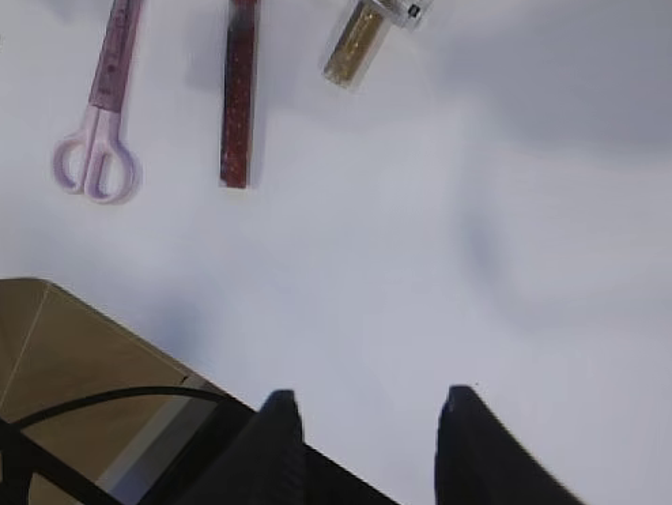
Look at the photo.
### Would lining up on the scissors located at (104, 102) mean heading right? Return a boolean.
false

### Robot self-check: advance 60 centimeters in gripper direction; still short of the scissors located at (104, 102)? Return a boolean.
false

